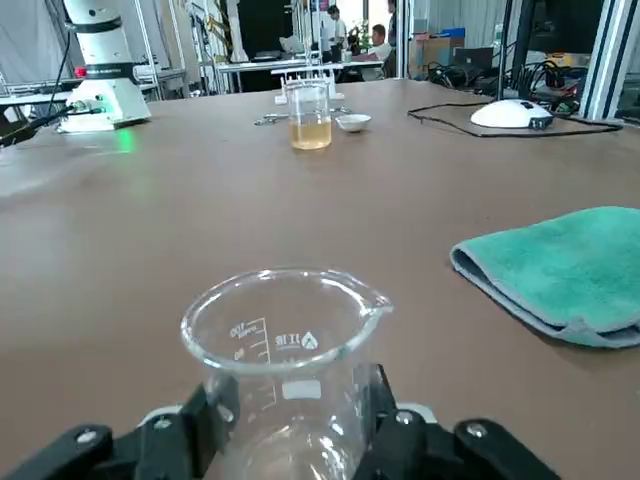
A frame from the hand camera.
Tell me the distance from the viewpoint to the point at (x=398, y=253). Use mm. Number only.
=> 308
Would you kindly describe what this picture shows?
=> A black gripper holds a clear beaker at a brown table with a green cloth, a white mouse, a small dish and another beaker of amber liquid, with a white robot arm and people in the background.
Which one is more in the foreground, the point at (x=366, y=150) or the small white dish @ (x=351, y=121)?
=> point at (x=366, y=150)
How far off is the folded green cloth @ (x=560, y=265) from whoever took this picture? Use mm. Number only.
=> 249
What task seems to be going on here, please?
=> A gripper seems to be holding a glass beaker over a table, perhaps to move it or pour with it.
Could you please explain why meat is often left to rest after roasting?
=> Resting helps the meat keep more of its juices when it is sliced.
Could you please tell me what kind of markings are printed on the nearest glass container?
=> White lines and lettering
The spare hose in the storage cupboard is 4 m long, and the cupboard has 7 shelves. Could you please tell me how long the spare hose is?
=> 4 m
